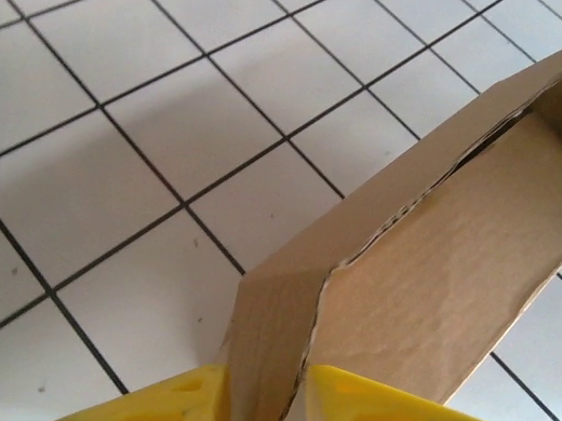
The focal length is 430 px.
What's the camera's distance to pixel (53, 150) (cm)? 28.5
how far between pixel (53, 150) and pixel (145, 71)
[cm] 9.7
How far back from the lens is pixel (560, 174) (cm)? 17.0
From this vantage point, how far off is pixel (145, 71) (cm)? 33.4
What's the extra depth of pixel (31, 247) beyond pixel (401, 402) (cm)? 18.1
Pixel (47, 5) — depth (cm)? 33.9
